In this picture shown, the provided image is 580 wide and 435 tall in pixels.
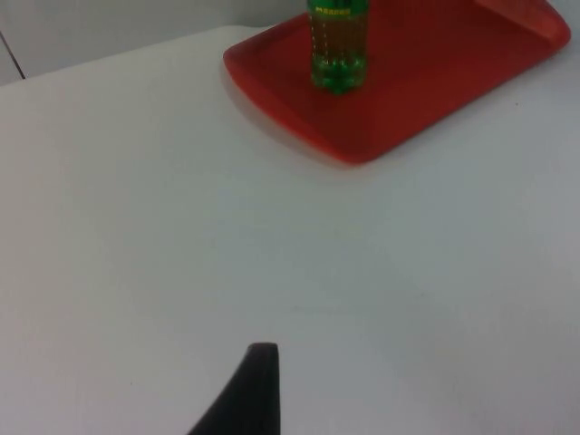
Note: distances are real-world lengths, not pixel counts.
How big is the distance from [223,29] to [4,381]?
0.510m

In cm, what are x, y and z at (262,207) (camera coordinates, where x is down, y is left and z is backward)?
(-1.9, 3.0, -53.2)

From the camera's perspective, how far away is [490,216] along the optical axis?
0.507 meters

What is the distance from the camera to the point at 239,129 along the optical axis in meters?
0.610

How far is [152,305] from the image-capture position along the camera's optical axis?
468mm

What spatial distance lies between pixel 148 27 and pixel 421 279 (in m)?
0.482

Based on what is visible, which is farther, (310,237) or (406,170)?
(406,170)

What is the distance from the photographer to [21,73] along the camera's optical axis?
0.694 meters

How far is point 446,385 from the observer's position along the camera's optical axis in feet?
1.333

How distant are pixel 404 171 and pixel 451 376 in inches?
8.53

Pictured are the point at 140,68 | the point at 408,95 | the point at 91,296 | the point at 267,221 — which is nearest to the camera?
the point at 91,296

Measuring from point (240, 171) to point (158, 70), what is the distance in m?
0.219

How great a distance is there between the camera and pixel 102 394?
41.9cm

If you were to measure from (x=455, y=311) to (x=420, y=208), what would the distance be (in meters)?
0.112

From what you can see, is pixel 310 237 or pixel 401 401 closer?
pixel 401 401

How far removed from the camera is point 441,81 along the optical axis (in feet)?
2.090

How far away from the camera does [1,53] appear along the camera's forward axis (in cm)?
66.7

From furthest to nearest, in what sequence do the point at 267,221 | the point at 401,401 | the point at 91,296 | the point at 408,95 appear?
1. the point at 408,95
2. the point at 267,221
3. the point at 91,296
4. the point at 401,401

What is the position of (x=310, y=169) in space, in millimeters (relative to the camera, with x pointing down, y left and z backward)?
(-58, -17, -562)

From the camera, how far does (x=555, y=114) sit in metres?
0.590

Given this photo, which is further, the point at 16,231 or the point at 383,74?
the point at 383,74

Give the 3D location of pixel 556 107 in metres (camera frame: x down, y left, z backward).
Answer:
(-0.128, -0.280, -0.598)

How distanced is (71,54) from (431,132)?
453 mm
